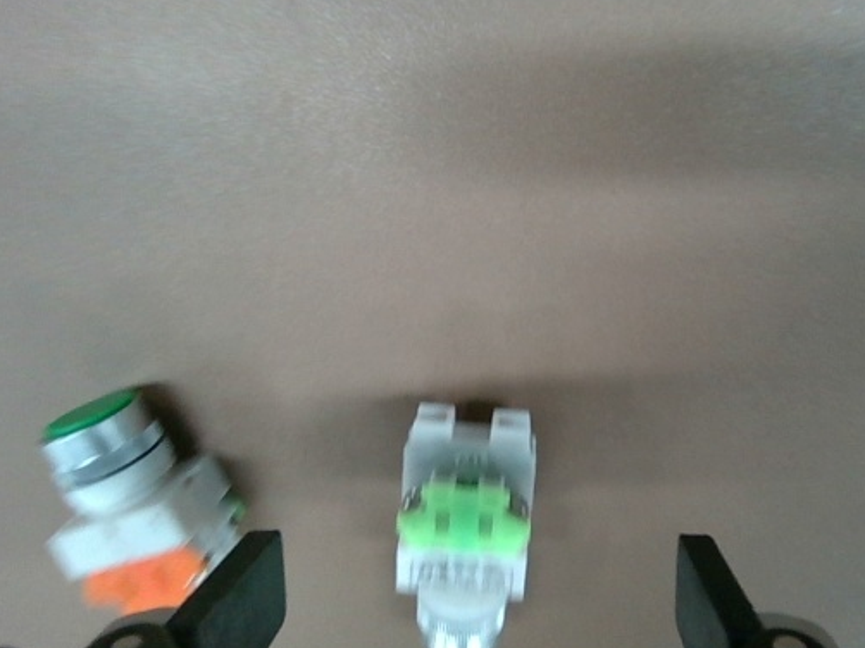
> How long is the green connector near <460, 517> in actual size? (in mm)
35 mm
> Depth estimate for the green connector near <460, 517>, please. (in mm)
182 mm
